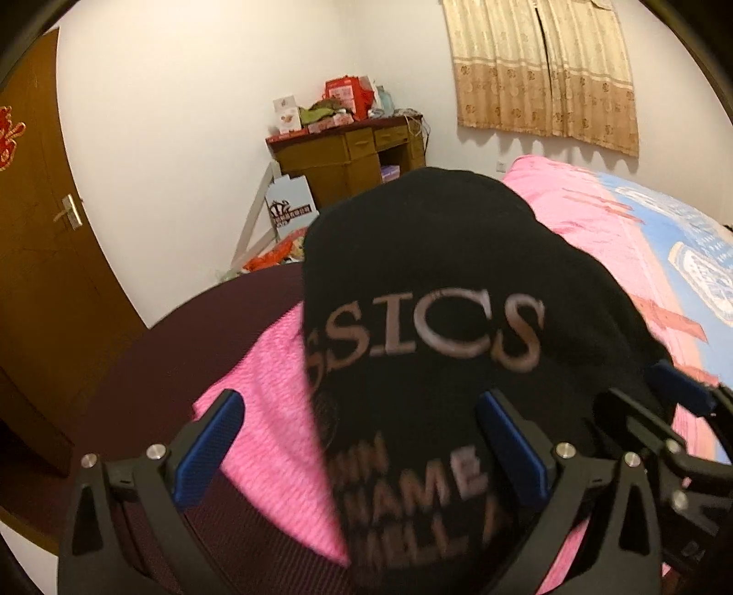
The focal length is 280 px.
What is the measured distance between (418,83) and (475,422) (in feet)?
8.144

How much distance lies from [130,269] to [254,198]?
833mm

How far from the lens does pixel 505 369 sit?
0.334 ft

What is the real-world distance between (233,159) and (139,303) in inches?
36.54

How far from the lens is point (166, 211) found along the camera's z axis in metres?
1.062

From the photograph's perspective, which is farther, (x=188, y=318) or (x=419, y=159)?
(x=419, y=159)

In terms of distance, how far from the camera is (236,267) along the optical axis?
1511 millimetres

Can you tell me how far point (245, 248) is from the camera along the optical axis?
5.044ft

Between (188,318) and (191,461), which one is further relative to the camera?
(188,318)

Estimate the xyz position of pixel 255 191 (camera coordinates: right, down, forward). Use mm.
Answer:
(-631, -749, 1471)

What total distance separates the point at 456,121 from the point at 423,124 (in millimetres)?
284

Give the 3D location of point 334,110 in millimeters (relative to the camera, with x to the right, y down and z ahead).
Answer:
(-163, -1270, 1375)

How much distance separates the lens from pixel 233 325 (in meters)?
0.304

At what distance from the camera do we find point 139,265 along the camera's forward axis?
1.023m

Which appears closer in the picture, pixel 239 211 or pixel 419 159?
pixel 239 211

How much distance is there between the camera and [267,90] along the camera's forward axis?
4.075 feet

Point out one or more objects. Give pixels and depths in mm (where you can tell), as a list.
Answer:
- wooden desk (353, 155): 1332 mm
- black sweatshirt (439, 284)
- beige curtain (545, 68)

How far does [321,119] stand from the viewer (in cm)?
125.2
